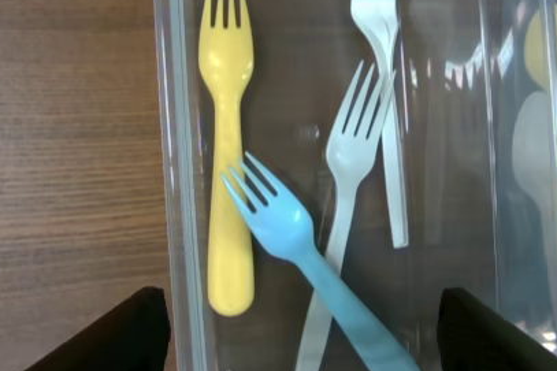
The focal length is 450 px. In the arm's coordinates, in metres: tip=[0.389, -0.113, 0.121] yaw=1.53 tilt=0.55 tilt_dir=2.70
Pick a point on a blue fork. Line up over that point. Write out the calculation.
Blue fork: pixel (314, 274)
Spot straight below the gripper: (244, 233)
Offset right in the image ≈ 0.034 m
Offset up in the image ≈ -0.020 m
Image right, in the arm's axes = (cos(yaw), sin(yaw)) = (cos(1.53), sin(1.53)) = (0.041, 0.999)
Image up, in the arm's axes = (-sin(yaw), cos(yaw)) = (-0.999, 0.041)
Move = offset right * image right + offset up * image up = 0.034 * (0.041, 0.999) + (-0.020) * (-0.999, 0.041) = (0.021, 0.033) m
New position = tip + move = (0.389, -0.113) + (0.021, 0.033) = (0.410, -0.080) m
Distance to move = sqrt(0.021^2 + 0.033^2) = 0.039 m
Already lined up (within 0.02 m)? 0.039 >= 0.02, so no
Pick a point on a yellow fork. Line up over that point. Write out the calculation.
Yellow fork: pixel (227, 178)
Spot straight below the gripper: (244, 233)
Offset right in the image ≈ -0.009 m
Offset up in the image ≈ 0.027 m
Image right, in the arm's axes = (cos(yaw), sin(yaw)) = (cos(1.53), sin(1.53)) = (0.041, 0.999)
Image up, in the arm's axes = (-sin(yaw), cos(yaw)) = (-0.999, 0.041)
Move = offset right * image right + offset up * image up = -0.009 * (0.041, 0.999) + 0.027 * (-0.999, 0.041) = (-0.027, -0.008) m
New position = tip + move = (0.389, -0.113) + (-0.027, -0.008) = (0.362, -0.121) m
Distance to move = sqrt((-0.027)^2 + (-0.008)^2) = 0.028 m
Already lined up (within 0.02 m)? 0.028 >= 0.02, so no
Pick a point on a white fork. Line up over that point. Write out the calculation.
White fork: pixel (340, 190)
Spot straight below the gripper: (244, 233)
Offset right in the image ≈ 0.051 m
Offset up in the image ≈ 0.020 m
Image right, in the arm's axes = (cos(yaw), sin(yaw)) = (cos(1.53), sin(1.53)) = (0.041, 0.999)
Image up, in the arm's axes = (-sin(yaw), cos(yaw)) = (-0.999, 0.041)
Move = offset right * image right + offset up * image up = 0.051 * (0.041, 0.999) + 0.020 * (-0.999, 0.041) = (-0.018, 0.052) m
New position = tip + move = (0.389, -0.113) + (-0.018, 0.052) = (0.371, -0.061) m
Distance to move = sqrt((-0.018)^2 + 0.052^2) = 0.055 m
Already lined up (within 0.02 m)? 0.055 >= 0.02, so no
